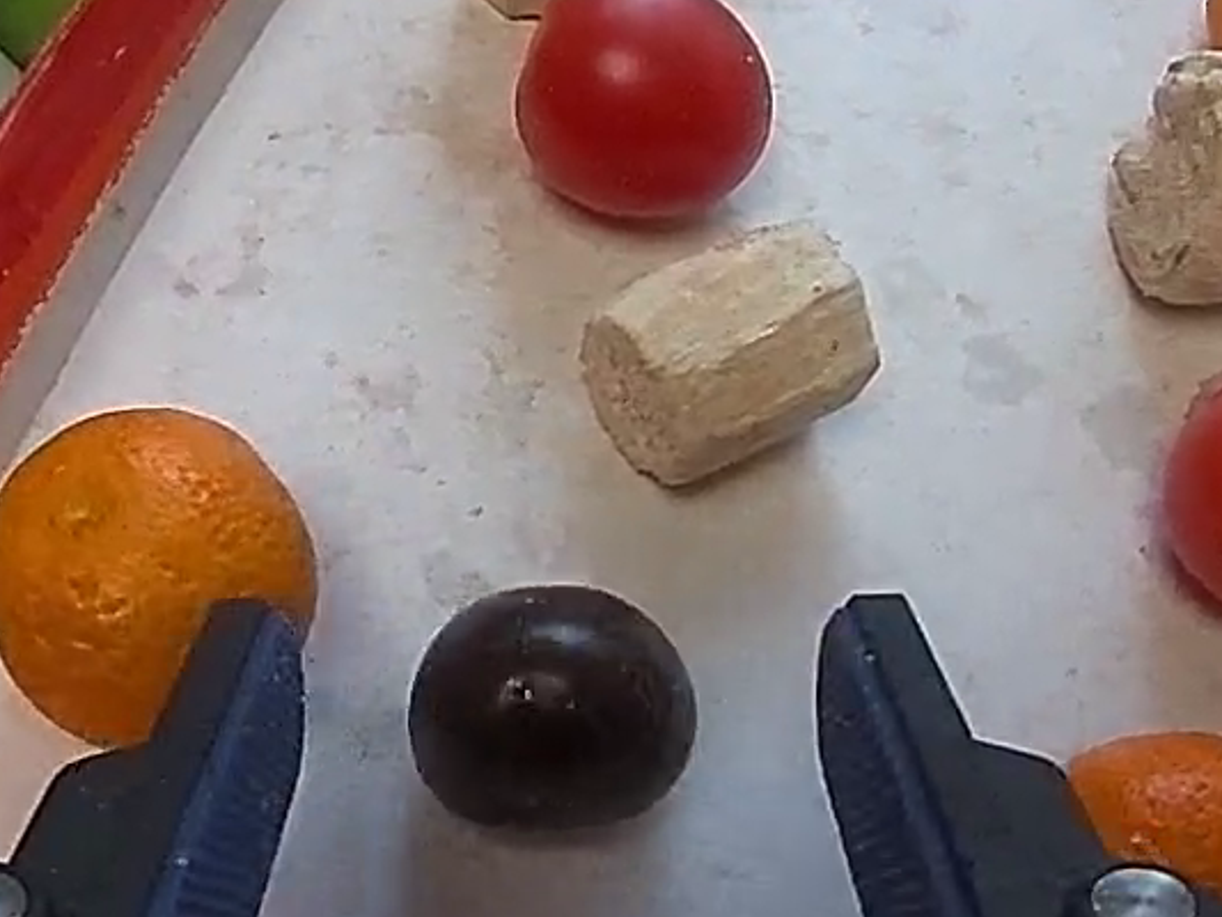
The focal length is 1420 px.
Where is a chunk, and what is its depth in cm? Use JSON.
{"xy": [734, 342], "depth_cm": 15.1}
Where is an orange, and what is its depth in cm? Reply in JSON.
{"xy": [122, 528], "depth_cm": 12.7}
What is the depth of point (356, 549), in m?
0.16
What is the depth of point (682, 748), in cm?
13.4
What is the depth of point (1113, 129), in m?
0.21
